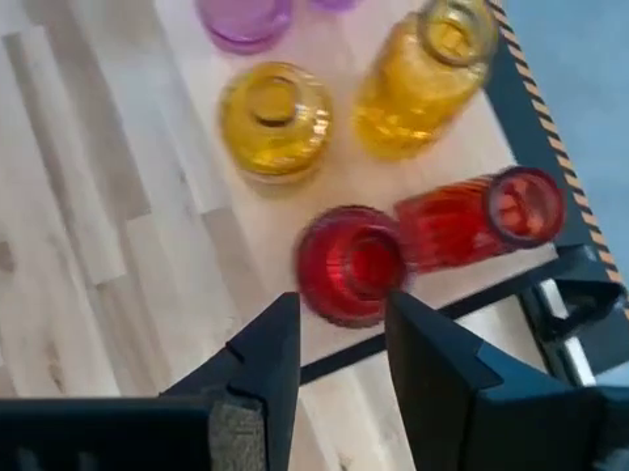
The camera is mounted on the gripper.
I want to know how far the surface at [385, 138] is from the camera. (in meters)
~0.267m
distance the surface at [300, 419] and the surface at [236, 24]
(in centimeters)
~35.0cm
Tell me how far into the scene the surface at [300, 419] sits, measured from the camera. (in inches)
~16.4in
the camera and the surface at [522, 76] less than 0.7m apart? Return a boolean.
false
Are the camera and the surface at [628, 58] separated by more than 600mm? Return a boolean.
true
